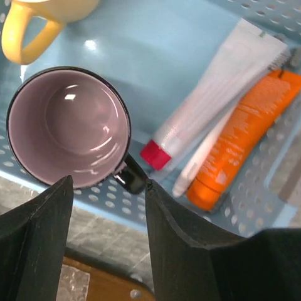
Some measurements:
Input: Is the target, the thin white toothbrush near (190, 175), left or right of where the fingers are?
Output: Right.
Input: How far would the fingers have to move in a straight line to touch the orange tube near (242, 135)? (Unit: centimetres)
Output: 16.2 centimetres.
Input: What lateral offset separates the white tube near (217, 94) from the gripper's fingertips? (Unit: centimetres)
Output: 9.5 centimetres right.
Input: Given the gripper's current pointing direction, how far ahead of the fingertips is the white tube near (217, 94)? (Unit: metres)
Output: 0.113 metres.
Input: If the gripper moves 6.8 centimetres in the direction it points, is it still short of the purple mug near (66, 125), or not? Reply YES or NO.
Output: YES.
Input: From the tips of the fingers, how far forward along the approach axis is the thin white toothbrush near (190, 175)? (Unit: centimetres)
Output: 7.7 centimetres.
